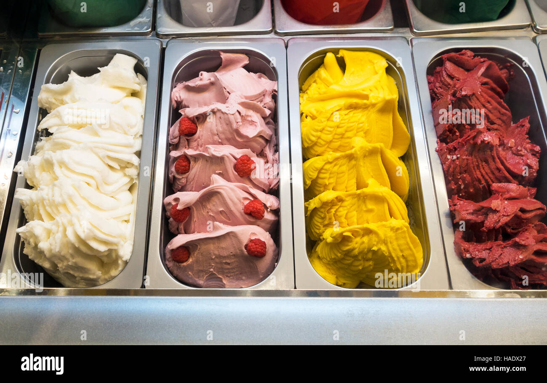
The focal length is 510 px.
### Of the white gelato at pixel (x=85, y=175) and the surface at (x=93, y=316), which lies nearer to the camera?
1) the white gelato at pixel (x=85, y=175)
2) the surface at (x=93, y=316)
2

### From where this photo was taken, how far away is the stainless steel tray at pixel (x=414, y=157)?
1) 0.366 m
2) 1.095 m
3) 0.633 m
3

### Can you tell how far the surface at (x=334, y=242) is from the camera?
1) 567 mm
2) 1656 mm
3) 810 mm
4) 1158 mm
1

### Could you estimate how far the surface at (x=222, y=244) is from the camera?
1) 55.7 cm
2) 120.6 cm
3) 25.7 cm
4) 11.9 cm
1

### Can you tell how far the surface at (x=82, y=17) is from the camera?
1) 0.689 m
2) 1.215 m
1

